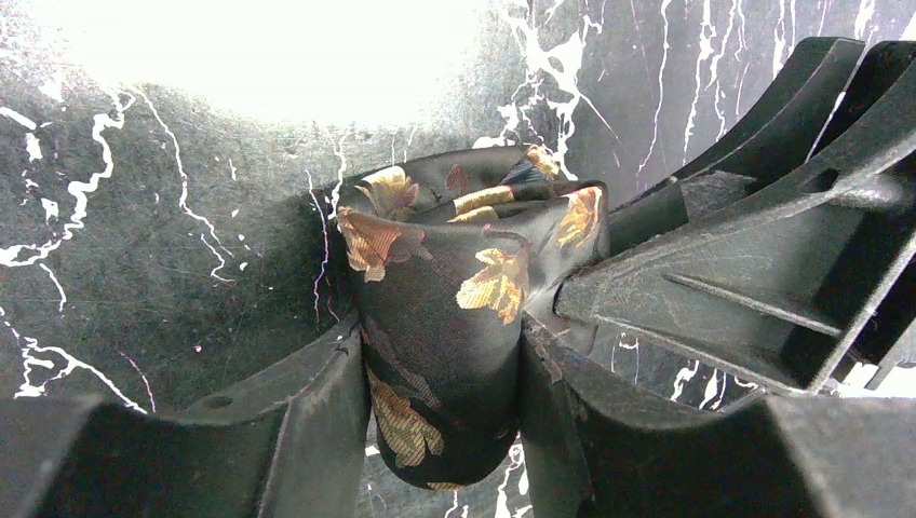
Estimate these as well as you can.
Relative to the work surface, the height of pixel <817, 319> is 0.097 meters.
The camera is 0.151 meters above the work surface.
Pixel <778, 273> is 0.085 meters above the work surface.
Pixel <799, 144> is 0.069 meters above the work surface.
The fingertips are 0.032 meters off the work surface.
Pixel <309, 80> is 0.000 meters above the work surface.
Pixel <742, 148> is 0.058 meters above the work surface.
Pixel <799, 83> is 0.066 meters above the work surface.
